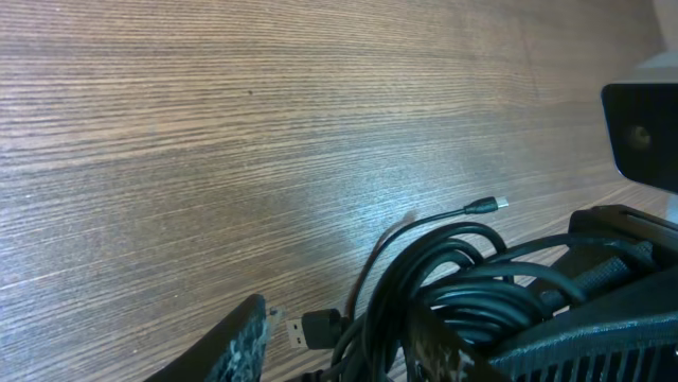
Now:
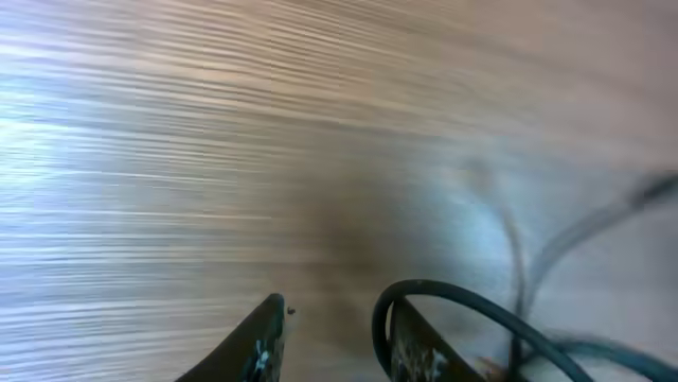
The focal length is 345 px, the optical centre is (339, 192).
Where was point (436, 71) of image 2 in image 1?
[229, 83]
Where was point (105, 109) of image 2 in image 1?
out of view
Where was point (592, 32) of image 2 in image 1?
[371, 16]
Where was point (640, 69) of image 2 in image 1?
[421, 39]
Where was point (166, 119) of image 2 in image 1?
out of view
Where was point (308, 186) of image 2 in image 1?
[119, 223]
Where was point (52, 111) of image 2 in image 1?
out of view
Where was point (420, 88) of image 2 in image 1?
[215, 102]
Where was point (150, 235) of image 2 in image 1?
out of view
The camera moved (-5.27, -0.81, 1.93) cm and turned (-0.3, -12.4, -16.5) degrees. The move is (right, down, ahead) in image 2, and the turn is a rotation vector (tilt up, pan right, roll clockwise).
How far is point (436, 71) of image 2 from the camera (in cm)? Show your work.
Same point in image 1: (229, 83)
Lens distortion: small
Corrected for the turn = (229, 83) rotated by (0.3, 12.4, 16.5) degrees = (340, 69)
Parallax in x = 340 − 436 = -96 px
Pixels from centre = 340 − 339 = 1 px
Depth = (focal length × move right − pixels from centre × move ahead) ÷ parallax = (345 × (-5.27) − 1 × 1.93) ÷ (-96) = (-1818.15 − 1.93) ÷ (-96) = -1820.08 ÷ (-96) = 19.0 cm
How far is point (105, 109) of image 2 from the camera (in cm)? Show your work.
Same point in image 1: out of view, so can't triangulate
Depth ≈ 13.4 cm
